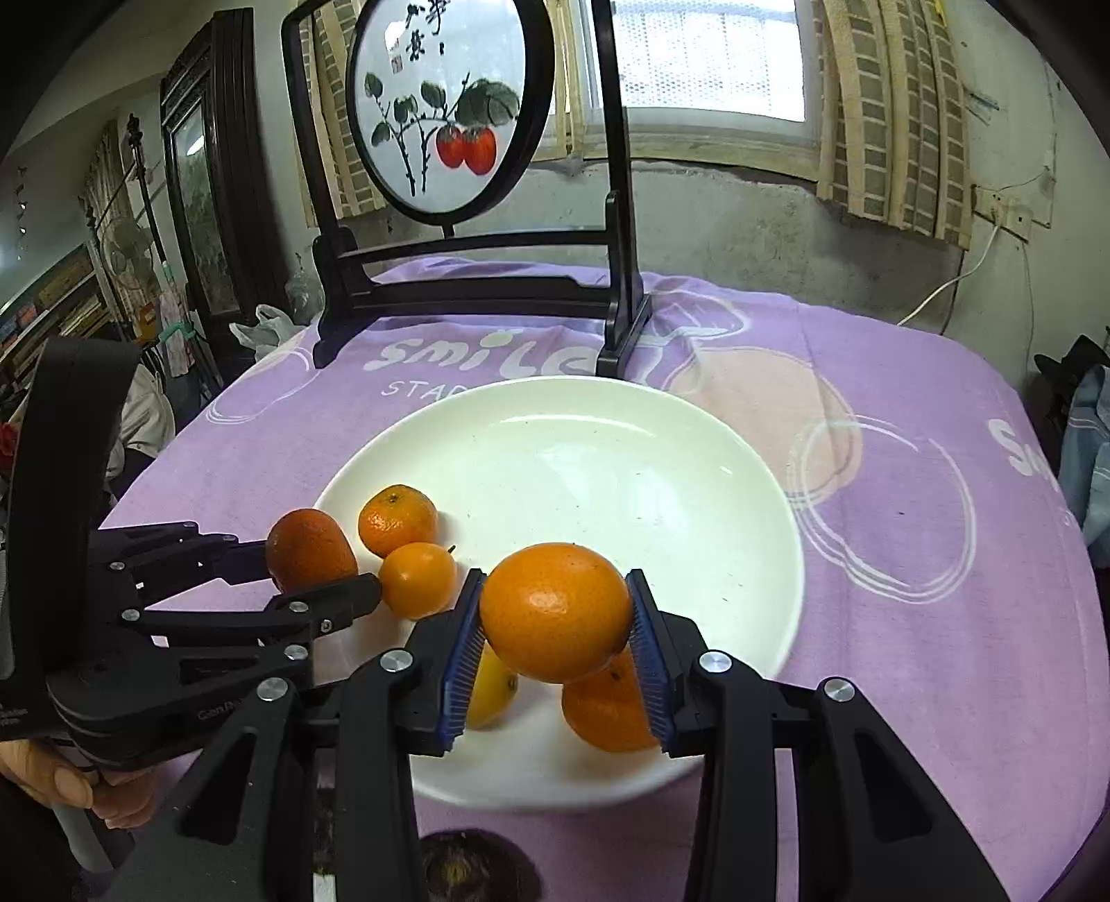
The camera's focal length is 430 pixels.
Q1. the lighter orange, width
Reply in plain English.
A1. The width of the lighter orange is 1.4 inches.

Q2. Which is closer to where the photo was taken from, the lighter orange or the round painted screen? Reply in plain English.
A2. Comparing the lighter orange with the round painted screen, the nearer to the camera is the lighter orange.

